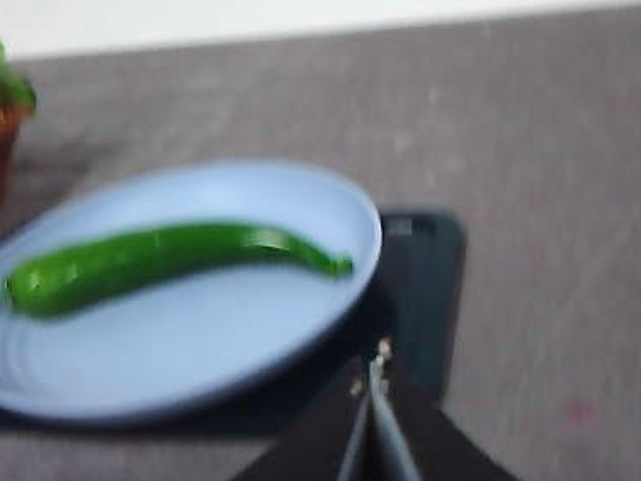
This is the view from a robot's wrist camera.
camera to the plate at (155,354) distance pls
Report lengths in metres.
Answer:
About 0.349 m.
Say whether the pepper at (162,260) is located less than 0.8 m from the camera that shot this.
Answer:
Yes.
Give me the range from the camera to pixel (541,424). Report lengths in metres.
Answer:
About 0.282 m.
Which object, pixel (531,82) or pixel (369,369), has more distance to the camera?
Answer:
Pixel (531,82).
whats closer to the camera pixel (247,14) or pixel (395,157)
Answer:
Pixel (395,157).
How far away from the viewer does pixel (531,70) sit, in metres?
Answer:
About 0.578 m.
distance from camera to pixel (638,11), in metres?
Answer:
About 0.660 m.
